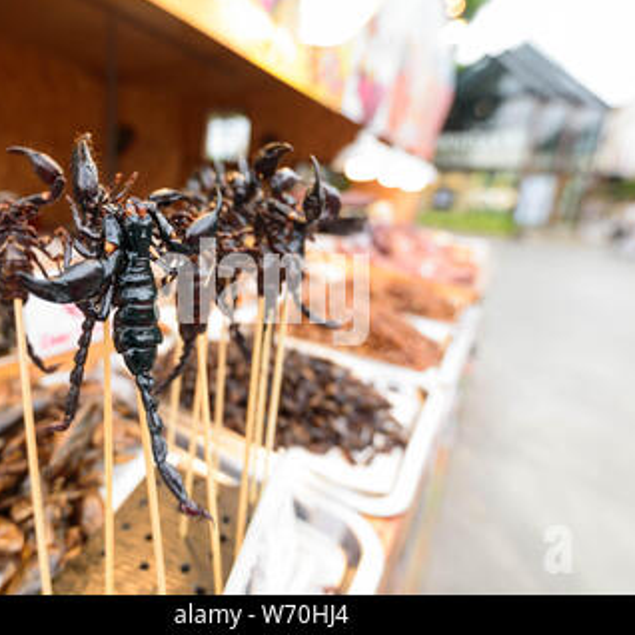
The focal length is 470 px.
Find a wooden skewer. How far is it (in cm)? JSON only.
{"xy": [32, 452], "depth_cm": 22.8}
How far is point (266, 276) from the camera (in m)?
0.29
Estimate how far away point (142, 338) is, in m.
0.21
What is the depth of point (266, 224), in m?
0.29
